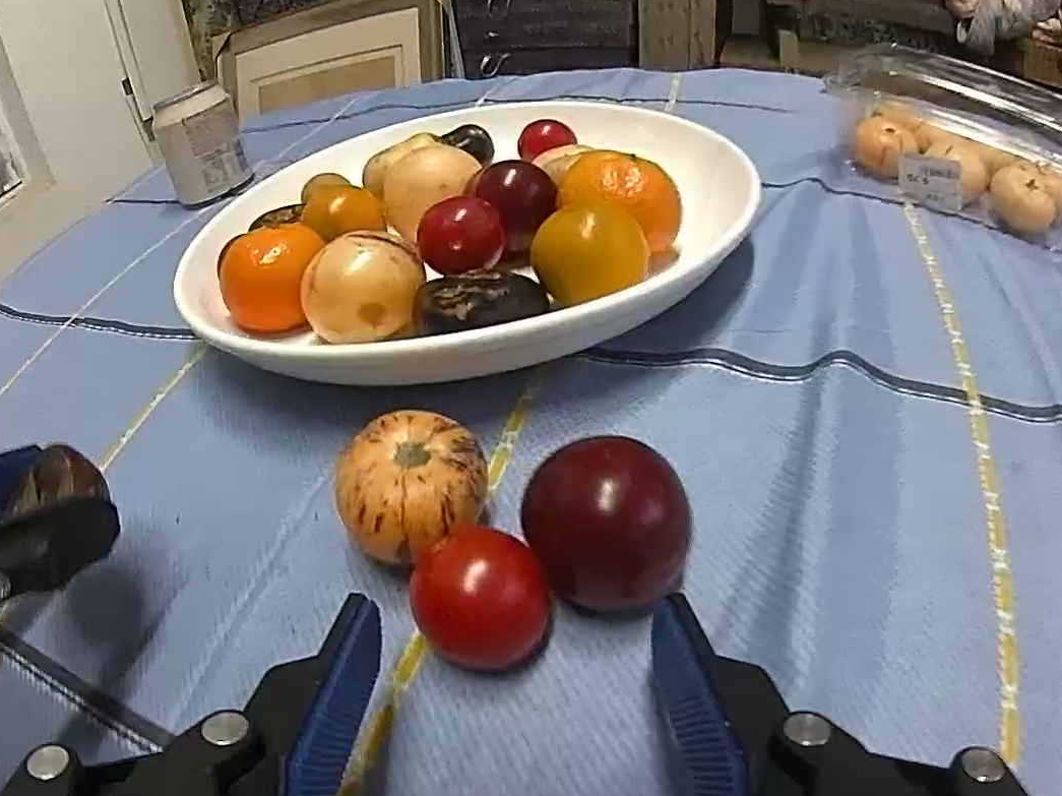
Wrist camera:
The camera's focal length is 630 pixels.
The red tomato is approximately 3.0 centimetres in width.
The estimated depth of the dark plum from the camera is 12.8 centimetres.
